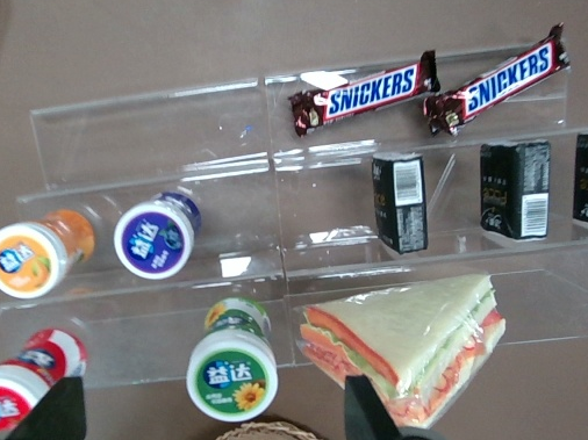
What's the approach distance from the fingertips to the sandwich? A rough figure will do. Spell it out. Four inches
How far do I shift left or right to line up with the sandwich? A rough figure will do. Spell it out. Four inches right
